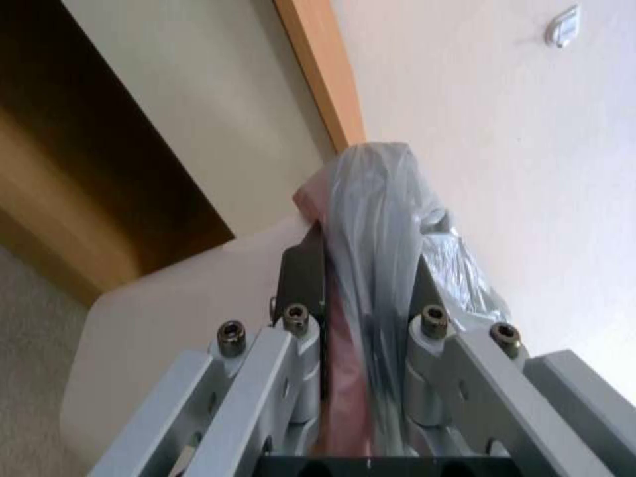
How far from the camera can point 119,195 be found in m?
0.50

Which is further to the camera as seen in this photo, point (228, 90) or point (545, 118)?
point (545, 118)

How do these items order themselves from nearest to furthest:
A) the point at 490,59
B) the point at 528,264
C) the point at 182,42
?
the point at 182,42, the point at 490,59, the point at 528,264

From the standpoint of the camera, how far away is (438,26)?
604mm

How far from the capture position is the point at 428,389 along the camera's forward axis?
95 mm

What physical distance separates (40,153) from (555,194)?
3.511ft

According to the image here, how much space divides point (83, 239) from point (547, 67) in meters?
0.86

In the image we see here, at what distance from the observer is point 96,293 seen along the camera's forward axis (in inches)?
17.53

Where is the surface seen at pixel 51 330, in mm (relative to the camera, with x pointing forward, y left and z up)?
(428, 358, -93)

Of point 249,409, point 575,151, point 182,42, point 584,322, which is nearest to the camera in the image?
point 249,409

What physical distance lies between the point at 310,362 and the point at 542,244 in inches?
42.77

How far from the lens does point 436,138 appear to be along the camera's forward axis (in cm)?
74.3

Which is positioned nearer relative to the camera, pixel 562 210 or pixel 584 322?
pixel 562 210

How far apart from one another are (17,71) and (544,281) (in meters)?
1.32

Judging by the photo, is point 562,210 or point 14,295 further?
point 562,210

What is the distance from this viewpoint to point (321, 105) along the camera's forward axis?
0.931 feet

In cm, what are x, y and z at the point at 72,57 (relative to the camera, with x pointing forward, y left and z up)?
(48.4, 37.3, 20.5)

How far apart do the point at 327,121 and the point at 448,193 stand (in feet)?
2.08

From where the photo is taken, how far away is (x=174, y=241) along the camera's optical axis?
57.9 centimetres

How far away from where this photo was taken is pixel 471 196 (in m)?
0.85

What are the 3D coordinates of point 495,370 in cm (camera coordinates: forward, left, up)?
(7.4, -4.1, -2.3)

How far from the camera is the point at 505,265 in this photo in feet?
3.31

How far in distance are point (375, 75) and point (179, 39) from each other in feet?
1.54
